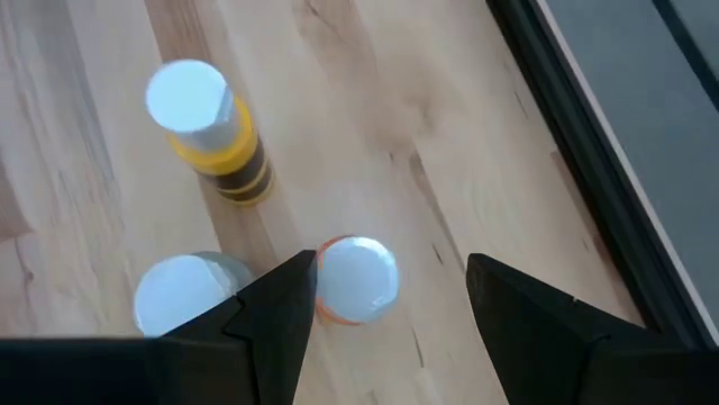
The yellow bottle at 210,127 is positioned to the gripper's left.
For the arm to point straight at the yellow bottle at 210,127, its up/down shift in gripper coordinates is 3.7 centimetres up.
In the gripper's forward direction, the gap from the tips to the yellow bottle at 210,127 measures 2.8 centimetres.
